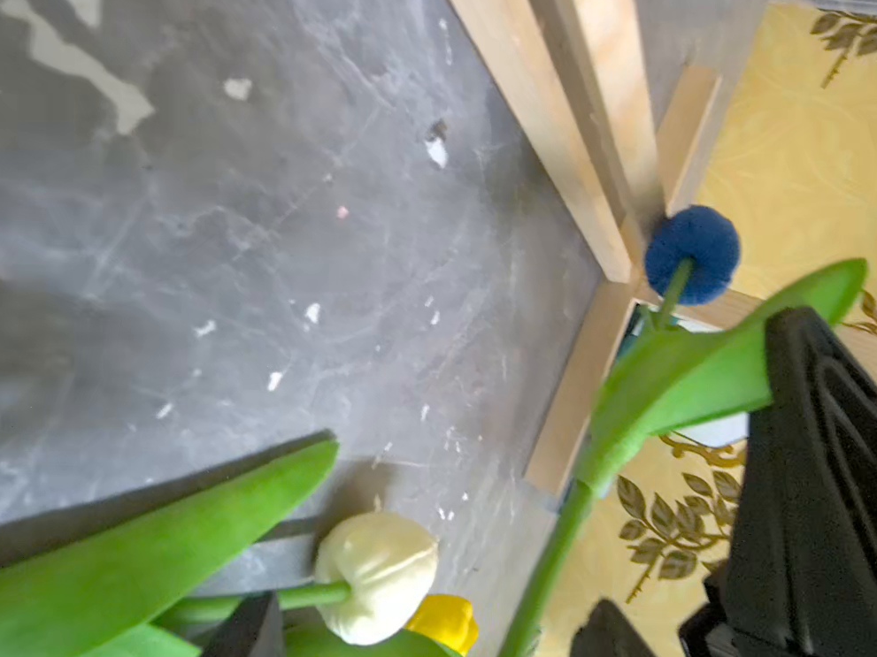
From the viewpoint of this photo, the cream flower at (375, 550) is 17cm away.
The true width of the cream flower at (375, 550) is 3cm.
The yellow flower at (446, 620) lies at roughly 24cm from the camera.
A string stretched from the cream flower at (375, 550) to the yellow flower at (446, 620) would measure 9cm.
